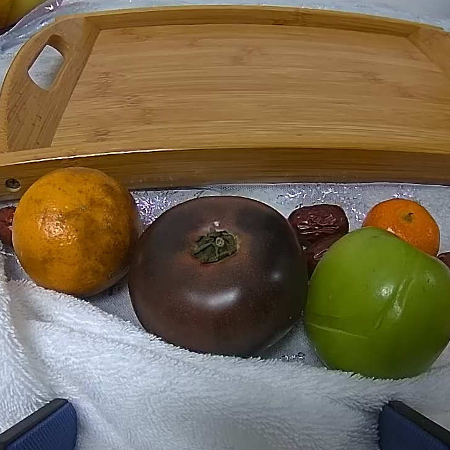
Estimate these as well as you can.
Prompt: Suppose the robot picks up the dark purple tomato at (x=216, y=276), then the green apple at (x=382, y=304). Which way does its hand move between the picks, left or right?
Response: Right

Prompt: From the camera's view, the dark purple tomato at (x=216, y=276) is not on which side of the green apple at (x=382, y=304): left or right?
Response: Right

